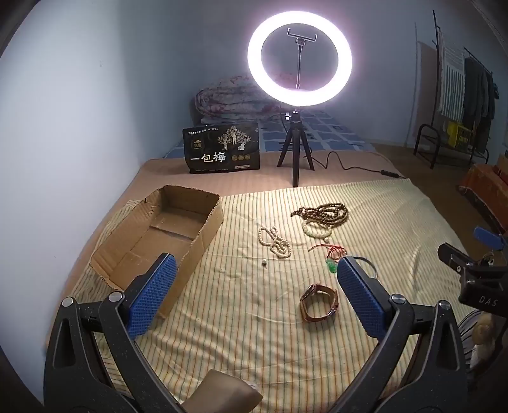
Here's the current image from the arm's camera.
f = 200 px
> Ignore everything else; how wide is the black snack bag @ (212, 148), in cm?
14.5
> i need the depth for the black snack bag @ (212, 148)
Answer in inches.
22.4
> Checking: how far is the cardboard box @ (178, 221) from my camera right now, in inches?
16.0
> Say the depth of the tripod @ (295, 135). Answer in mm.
493
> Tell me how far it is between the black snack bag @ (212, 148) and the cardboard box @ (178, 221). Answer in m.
0.264
